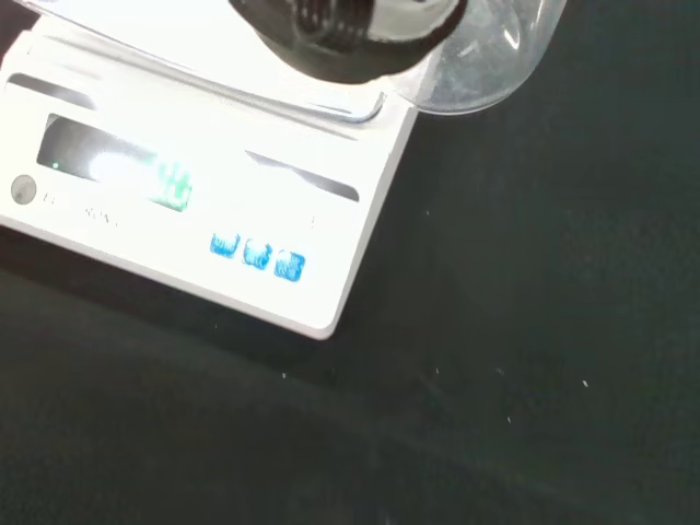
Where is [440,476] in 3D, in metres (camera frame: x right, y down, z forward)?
(0.040, 0.098, 0.307)

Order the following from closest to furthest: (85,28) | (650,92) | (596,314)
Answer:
(85,28)
(596,314)
(650,92)

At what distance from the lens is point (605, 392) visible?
0.328 m

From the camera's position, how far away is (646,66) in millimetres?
410

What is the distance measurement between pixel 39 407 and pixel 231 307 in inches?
3.80

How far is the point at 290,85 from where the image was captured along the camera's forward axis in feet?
0.998

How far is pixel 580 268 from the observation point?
1.160 ft

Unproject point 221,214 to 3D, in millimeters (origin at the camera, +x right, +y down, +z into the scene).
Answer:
(-62, -23, 313)

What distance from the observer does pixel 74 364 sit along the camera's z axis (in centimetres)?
31.8

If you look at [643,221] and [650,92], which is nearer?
[643,221]

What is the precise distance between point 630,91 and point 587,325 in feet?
0.506

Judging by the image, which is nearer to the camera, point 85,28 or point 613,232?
point 85,28

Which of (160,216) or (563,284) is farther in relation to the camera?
(563,284)

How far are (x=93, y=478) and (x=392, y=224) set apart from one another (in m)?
0.188

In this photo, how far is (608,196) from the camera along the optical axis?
0.372m

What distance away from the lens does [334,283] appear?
0.307 m

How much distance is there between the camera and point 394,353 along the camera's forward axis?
32.9cm

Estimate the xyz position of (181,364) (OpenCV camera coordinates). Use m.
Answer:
(-0.082, 0.048, 0.320)

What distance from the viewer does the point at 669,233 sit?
0.365m

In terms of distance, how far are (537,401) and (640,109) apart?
19.1 centimetres

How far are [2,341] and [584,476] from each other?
0.280m

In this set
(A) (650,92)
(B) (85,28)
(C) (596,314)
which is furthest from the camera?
(A) (650,92)

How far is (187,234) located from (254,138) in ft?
0.181
